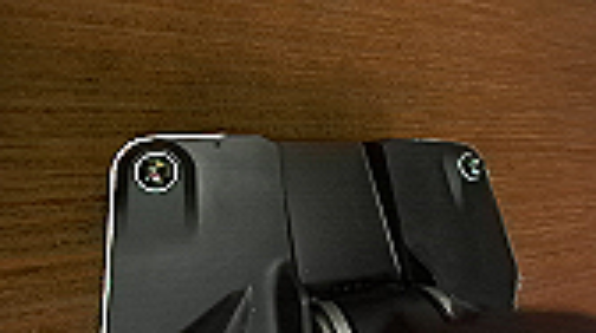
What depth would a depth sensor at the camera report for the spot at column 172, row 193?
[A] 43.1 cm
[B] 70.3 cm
A
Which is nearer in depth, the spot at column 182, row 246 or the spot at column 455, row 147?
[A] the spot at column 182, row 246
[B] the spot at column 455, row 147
A
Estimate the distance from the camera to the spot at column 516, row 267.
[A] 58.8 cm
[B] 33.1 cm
A
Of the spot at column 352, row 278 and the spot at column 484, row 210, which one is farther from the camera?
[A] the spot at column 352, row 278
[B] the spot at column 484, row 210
B
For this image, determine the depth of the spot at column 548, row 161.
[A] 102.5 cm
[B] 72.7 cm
A
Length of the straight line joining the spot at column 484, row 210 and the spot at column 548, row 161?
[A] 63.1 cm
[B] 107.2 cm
A
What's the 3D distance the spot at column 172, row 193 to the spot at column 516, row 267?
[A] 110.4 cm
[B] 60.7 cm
B
